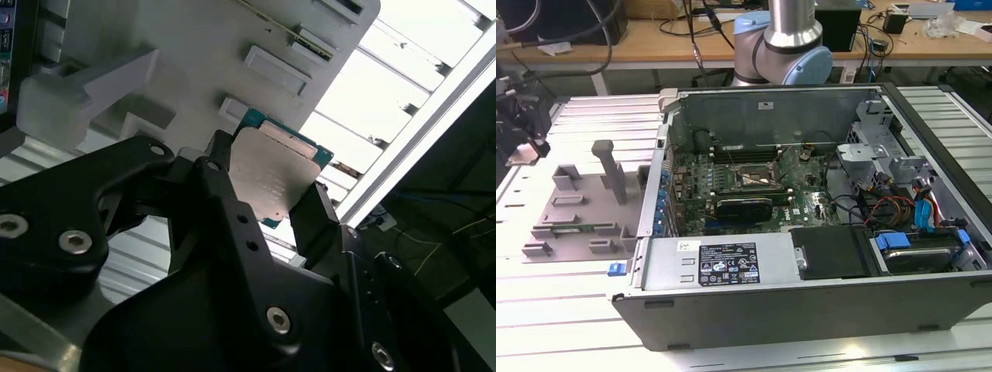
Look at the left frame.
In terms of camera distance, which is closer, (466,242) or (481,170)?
(481,170)

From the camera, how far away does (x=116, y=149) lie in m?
0.10

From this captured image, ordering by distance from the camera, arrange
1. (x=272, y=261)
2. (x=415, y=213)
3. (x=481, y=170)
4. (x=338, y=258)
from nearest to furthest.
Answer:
1. (x=272, y=261)
2. (x=338, y=258)
3. (x=481, y=170)
4. (x=415, y=213)

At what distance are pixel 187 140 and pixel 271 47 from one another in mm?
115

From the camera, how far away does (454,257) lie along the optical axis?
4.685ft

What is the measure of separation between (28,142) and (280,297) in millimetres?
349

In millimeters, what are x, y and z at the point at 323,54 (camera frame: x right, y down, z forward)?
(58, -97, 230)

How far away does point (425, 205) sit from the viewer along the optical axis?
1.26 meters

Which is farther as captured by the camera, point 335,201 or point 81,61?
point 335,201

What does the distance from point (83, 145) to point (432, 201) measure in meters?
1.32

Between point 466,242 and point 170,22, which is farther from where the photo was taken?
point 466,242

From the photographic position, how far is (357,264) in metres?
0.10

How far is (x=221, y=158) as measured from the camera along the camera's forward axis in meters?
0.12

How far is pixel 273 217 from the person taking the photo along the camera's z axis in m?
0.16

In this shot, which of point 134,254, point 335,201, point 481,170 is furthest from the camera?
point 481,170

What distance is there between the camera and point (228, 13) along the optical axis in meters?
0.24

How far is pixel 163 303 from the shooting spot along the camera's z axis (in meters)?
0.06

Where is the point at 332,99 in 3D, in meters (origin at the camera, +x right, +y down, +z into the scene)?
(0.078, -0.076, 0.277)

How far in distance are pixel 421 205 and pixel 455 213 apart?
0.533 feet

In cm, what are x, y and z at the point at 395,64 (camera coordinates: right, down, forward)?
(12.7, -10.2, 26.0)

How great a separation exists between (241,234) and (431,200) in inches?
53.51

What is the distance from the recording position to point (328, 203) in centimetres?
14.1

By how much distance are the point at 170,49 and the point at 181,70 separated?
1.9 centimetres
